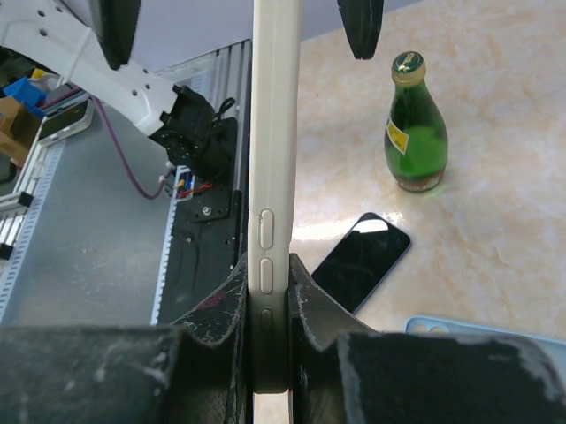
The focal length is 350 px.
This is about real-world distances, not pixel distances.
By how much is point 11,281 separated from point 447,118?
0.808m

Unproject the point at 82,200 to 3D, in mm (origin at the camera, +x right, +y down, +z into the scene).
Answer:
(-397, -28, 681)

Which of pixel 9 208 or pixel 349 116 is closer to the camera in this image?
pixel 349 116

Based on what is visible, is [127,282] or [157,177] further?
[157,177]

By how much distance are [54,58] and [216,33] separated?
400mm

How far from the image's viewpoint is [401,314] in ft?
1.260

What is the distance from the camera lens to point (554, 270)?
0.349 meters

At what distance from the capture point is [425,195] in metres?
0.432

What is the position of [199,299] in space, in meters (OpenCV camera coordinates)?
(-0.117, 0.119, 0.486)

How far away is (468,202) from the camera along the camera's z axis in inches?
16.14

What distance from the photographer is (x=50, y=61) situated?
374mm

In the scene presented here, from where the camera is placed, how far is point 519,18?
49.4 cm

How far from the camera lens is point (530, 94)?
438 millimetres

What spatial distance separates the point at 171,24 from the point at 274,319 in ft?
2.436

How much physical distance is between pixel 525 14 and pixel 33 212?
3.124 ft

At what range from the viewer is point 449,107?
1.555ft

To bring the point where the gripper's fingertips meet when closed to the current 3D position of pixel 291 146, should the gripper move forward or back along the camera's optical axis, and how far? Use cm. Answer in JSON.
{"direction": "back", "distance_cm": 5.4}

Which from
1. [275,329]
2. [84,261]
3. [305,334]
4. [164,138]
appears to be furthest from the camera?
[84,261]

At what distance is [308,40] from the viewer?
2.123 feet

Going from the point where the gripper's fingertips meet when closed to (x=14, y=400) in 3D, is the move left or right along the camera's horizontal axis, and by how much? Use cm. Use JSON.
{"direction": "left", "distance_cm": 2.0}

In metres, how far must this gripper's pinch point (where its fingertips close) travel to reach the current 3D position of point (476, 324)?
0.302

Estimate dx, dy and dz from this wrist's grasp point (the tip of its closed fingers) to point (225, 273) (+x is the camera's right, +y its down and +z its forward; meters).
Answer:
(-0.077, 0.062, 0.341)

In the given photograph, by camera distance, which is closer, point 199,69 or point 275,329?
point 275,329

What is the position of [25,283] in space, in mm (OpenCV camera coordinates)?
(-478, 128, 636)

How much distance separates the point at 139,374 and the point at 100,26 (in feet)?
0.362

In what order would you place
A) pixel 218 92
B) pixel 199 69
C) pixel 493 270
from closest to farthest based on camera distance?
pixel 493 270 < pixel 218 92 < pixel 199 69

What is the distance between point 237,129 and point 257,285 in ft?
1.754
